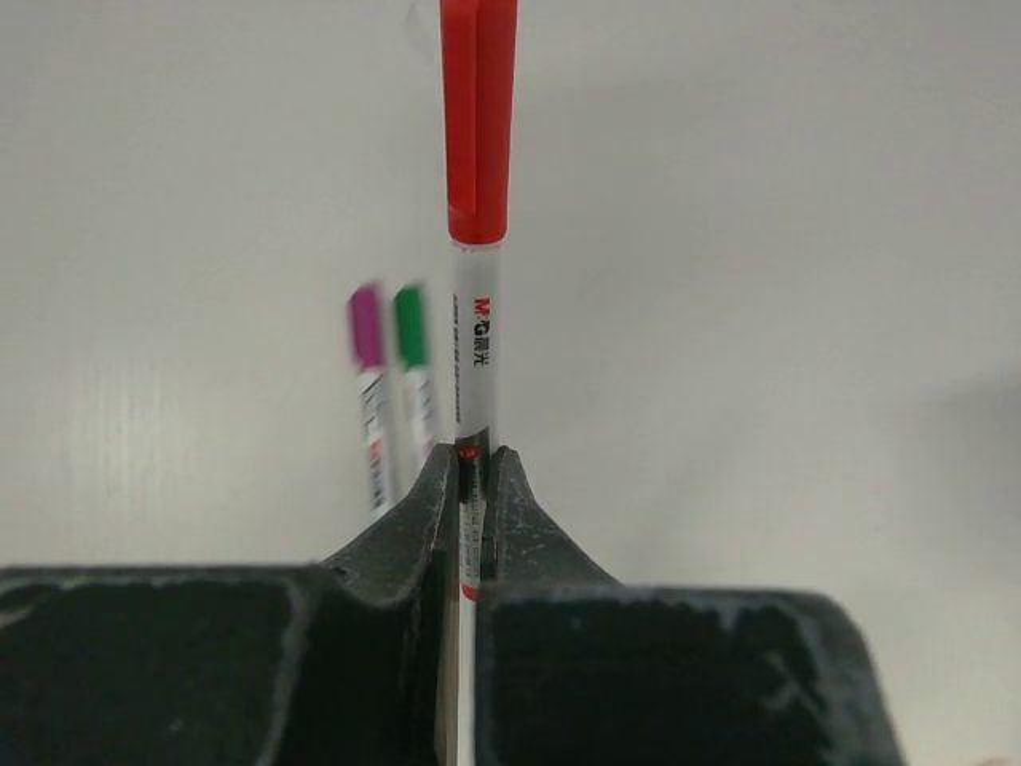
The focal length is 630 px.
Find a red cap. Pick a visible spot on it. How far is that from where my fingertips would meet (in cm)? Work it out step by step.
Where the fingertips would meet: at (513, 466), depth ≈ 14.9 cm
Red cap: at (480, 27), depth ≈ 9.3 cm
Forward = object depth − fingertip depth = 9.3 − 14.9 = -5.6 cm
Right of the fingertips ≈ -0.5 cm
Down from the fingertips ≈ -7.2 cm
Distance = √(forward² + right² + down²) = √((-5.6)² + (-0.5)² + (-7.2)²) = 9.1 cm
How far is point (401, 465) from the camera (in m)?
0.295
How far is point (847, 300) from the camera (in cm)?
34.8
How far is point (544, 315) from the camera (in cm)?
32.3
